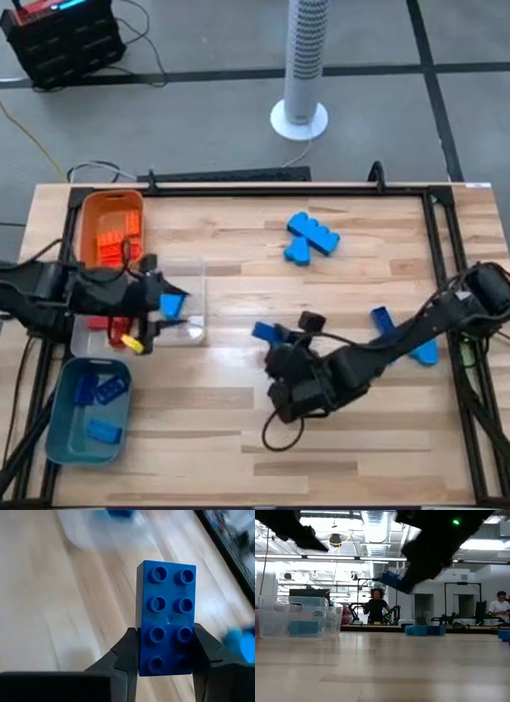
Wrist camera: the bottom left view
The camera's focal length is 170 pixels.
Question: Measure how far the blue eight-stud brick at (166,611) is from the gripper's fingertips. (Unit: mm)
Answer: 23 mm

